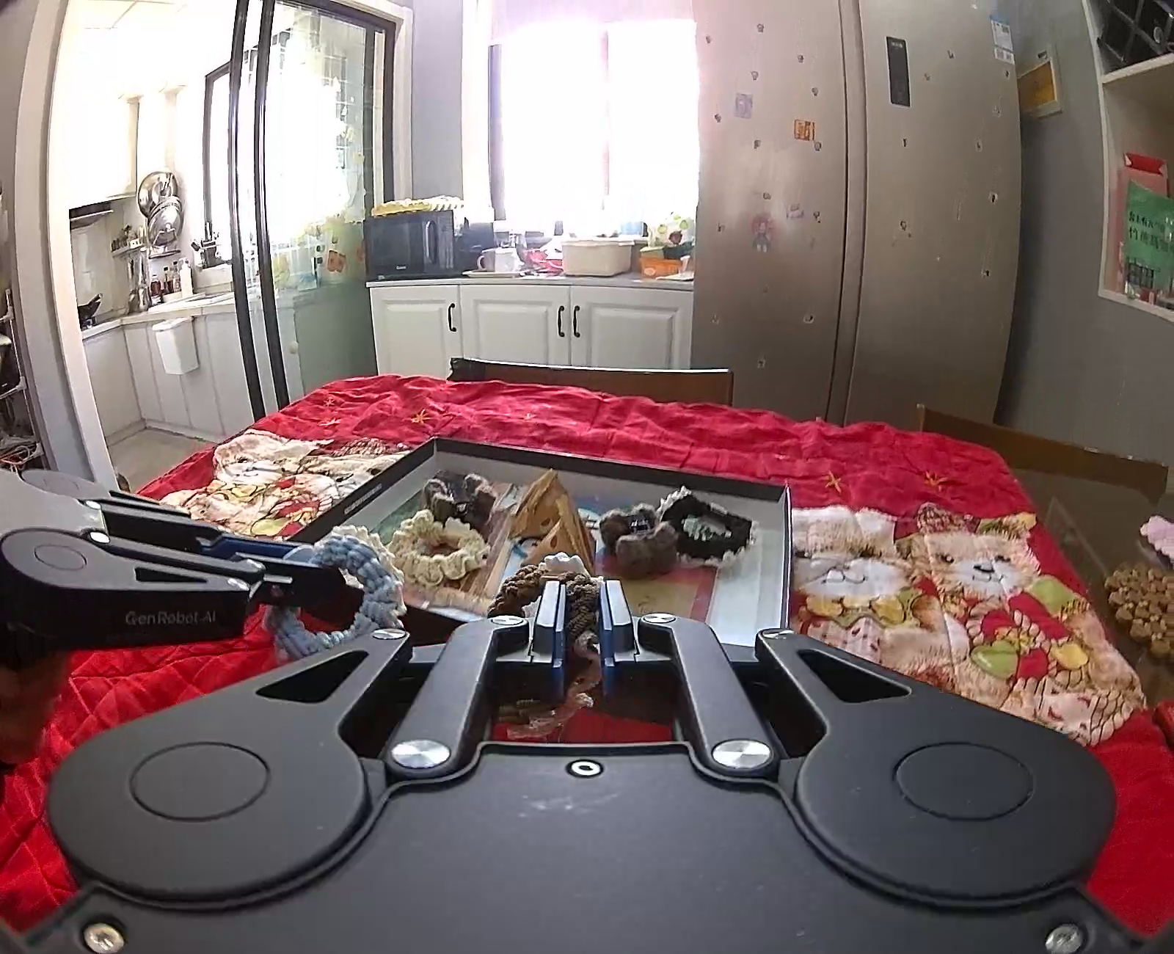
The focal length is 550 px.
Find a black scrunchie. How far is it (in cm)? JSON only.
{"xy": [703, 541], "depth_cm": 36.6}
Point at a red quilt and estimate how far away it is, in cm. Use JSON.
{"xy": [882, 468], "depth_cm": 50.7}
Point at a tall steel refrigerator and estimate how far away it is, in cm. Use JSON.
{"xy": [858, 216], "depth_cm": 116.0}
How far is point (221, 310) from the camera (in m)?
2.163
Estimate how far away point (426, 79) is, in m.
2.003
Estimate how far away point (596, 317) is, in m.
1.859
